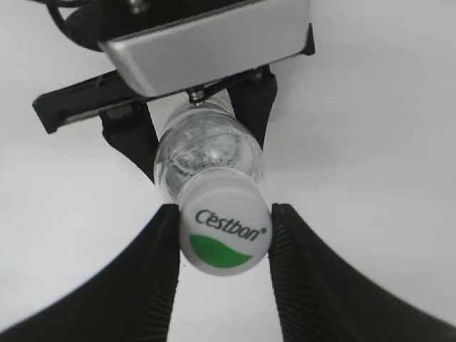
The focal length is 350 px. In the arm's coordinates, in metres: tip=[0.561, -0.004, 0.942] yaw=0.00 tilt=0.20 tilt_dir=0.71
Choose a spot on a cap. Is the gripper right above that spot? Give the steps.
Cap: at (225, 231)
Spot straight below the gripper: (226, 231)
Offset right in the image: about -0.002 m
Offset up in the image: about 0.005 m
Image right, in the arm's axes = (cos(yaw), sin(yaw)) = (cos(0.00), sin(0.00)) = (1.000, 0.000)
Image up, in the arm's axes = (-sin(yaw), cos(yaw)) = (0.000, 1.000)
Move = offset right * image right + offset up * image up = -0.002 * (1.000, 0.000) + 0.005 * (0.000, 1.000) = (-0.002, 0.005) m
New position = tip + move = (0.561, -0.004) + (-0.002, 0.005) = (0.559, 0.001) m
Length of the move = sqrt((-0.002)^2 + 0.005^2) = 0.005 m
Lined up (within 0.02 m)? 0.005 < 0.02, so yes
